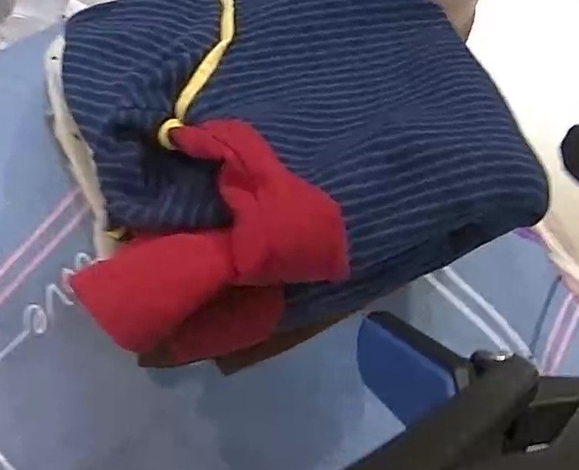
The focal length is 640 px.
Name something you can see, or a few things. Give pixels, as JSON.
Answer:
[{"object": "folded navy striped garment", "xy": [318, 92]}]

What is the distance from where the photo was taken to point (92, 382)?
457mm

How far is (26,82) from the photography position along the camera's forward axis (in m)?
0.522

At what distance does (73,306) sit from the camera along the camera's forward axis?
47.6 cm

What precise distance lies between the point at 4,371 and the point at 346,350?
269 millimetres

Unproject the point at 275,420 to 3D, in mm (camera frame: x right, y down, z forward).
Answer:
(-7, 142, 472)

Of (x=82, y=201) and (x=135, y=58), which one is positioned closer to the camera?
(x=135, y=58)

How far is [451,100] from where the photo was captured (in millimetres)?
311

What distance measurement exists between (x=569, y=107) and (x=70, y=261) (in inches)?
56.17

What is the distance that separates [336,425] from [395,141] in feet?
0.879

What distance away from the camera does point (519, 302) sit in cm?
52.6

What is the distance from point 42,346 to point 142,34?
0.256 m

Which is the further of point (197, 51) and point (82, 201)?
point (82, 201)

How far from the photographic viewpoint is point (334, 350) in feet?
1.653

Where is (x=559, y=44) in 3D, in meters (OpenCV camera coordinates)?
(0.798, -0.507, 1.643)

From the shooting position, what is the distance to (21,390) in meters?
0.442

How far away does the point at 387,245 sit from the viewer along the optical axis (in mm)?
282

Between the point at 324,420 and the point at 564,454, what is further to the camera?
the point at 324,420
